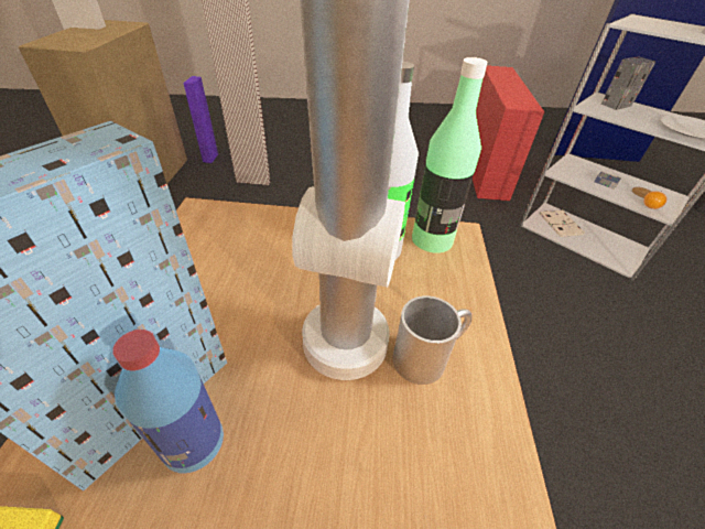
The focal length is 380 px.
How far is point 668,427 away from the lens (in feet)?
3.86

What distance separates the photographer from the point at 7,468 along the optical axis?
15.56 inches

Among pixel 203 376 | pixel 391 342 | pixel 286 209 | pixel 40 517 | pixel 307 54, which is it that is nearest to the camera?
pixel 307 54

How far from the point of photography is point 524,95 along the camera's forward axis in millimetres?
1873

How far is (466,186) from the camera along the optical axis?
0.59 metres

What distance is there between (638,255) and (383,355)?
1820mm

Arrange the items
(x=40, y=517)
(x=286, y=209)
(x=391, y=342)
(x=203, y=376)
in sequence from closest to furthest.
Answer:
(x=40, y=517), (x=203, y=376), (x=391, y=342), (x=286, y=209)

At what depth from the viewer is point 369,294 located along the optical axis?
421mm

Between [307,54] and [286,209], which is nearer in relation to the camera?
[307,54]

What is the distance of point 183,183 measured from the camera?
81.04 inches

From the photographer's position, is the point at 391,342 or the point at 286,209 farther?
the point at 286,209

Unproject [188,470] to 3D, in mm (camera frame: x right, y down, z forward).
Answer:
(-170, 214, 395)

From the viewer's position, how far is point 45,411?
310 mm

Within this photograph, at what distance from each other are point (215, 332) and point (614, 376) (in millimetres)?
1393

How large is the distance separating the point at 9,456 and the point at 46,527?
0.366 feet

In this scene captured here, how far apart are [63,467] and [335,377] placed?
28.1cm

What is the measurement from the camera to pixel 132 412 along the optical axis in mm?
310

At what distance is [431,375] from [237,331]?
0.889ft

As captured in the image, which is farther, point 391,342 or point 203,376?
point 391,342

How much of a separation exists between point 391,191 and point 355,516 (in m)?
0.40

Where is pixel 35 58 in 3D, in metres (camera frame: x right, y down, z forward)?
(-1.204, -0.781, 1.441)

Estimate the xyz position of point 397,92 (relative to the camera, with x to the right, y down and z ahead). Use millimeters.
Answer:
(31, -120, 265)

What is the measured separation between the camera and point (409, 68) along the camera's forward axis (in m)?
0.46
